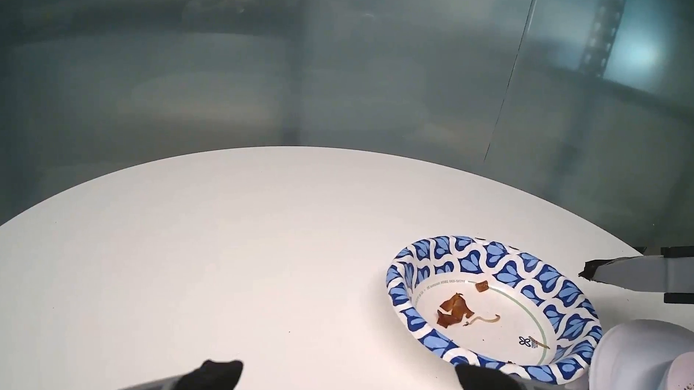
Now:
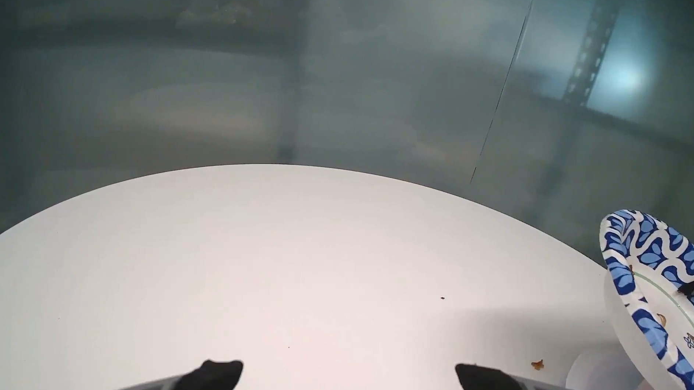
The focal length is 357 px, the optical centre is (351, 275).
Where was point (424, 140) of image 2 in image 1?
[434, 118]
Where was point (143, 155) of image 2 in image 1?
[149, 145]
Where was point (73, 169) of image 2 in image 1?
[80, 163]
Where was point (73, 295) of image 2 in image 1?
[75, 288]
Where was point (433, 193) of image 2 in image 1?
[445, 172]
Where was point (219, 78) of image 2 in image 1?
[221, 64]
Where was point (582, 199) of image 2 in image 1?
[601, 175]
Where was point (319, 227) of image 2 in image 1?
[326, 211]
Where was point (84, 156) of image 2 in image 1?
[90, 150]
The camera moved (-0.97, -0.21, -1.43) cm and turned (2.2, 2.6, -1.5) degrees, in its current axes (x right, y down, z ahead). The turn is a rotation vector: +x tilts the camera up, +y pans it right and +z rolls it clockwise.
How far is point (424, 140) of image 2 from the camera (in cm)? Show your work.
Same point in image 1: (434, 118)
Lens distortion: small
Corrected for the turn = (434, 118) rotated by (-2.2, -2.6, 1.5) degrees = (420, 137)
Parallax in x = 420 - 424 = -4 px, too small to triangulate
Depth by eye: about 79.8 cm
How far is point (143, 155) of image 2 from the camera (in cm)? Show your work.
Same point in image 1: (149, 145)
Lens distortion: too large to triangulate
Depth by eye: about 67.8 cm
